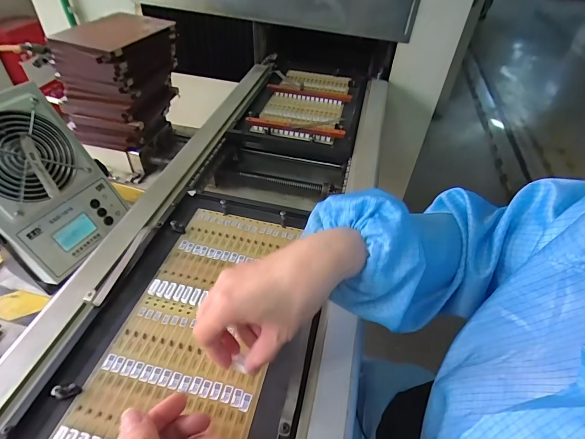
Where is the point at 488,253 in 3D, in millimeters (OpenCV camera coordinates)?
(179, 31, 313)

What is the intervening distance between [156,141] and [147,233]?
368 millimetres

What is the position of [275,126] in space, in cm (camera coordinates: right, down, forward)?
(-3.3, -17.5, 64.6)

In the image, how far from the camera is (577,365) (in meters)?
0.219

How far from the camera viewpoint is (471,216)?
12.55 inches

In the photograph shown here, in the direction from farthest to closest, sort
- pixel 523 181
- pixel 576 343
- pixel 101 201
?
pixel 523 181
pixel 101 201
pixel 576 343

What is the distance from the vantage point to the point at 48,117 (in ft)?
1.506

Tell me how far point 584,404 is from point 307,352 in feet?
0.627

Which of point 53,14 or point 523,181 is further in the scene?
point 523,181

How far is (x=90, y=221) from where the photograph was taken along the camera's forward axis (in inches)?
20.08

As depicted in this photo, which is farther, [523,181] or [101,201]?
[523,181]

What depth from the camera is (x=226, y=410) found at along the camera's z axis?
31.3 centimetres

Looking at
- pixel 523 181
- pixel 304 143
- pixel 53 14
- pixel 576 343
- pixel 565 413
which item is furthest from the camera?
pixel 523 181

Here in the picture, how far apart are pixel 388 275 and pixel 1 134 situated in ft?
1.569

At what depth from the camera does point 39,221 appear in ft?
1.497

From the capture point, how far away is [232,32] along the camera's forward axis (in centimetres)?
88.9

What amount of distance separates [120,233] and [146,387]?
0.195m

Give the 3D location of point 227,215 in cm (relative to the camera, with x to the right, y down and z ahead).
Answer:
(-9.2, -0.5, 48.8)

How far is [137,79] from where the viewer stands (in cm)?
67.6

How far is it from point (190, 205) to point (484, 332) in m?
0.389

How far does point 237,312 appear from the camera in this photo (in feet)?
0.832

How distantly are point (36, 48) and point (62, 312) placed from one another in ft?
2.574

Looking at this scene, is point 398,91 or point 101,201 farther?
point 398,91
